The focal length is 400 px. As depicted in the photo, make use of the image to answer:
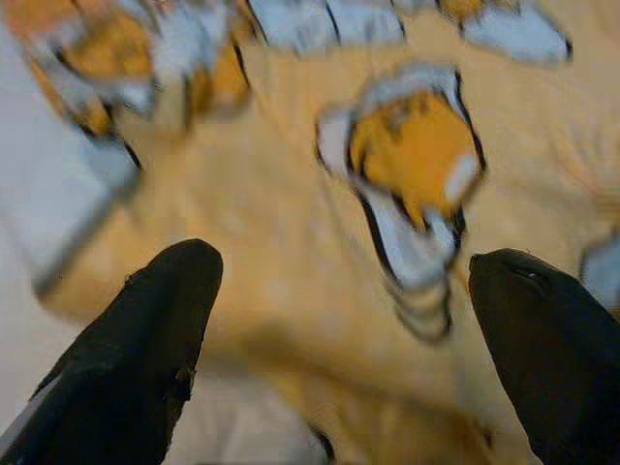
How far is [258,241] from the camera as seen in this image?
7.90 inches

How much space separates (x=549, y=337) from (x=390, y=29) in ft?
1.437

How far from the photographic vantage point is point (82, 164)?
204 millimetres

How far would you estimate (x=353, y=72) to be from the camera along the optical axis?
1.222 ft

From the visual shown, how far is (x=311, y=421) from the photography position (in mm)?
239

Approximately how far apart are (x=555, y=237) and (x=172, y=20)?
41.6 cm

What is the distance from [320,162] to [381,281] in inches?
4.57

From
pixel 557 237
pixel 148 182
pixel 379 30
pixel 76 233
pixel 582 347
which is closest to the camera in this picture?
pixel 582 347

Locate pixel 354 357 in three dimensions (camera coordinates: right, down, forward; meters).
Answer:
(0.019, 0.059, 0.185)

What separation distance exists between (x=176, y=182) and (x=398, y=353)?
0.155 m

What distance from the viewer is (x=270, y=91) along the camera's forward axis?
344 millimetres

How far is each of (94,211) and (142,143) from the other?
3.26 inches

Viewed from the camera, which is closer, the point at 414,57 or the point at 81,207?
the point at 81,207

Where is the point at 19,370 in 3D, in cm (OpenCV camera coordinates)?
(-18.1, 8.5, 24.1)

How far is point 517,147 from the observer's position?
32.3cm

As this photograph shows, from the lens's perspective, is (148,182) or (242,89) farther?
(242,89)

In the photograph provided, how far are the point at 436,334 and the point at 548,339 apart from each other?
140mm

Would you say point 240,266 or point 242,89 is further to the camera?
point 242,89

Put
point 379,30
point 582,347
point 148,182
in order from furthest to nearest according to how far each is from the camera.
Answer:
point 379,30
point 148,182
point 582,347

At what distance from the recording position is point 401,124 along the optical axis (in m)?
0.327

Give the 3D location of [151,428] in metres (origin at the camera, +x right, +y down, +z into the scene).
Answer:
(-0.027, 0.033, 0.066)

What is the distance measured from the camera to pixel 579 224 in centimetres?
29.7

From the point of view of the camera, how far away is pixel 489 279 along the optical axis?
0.093m
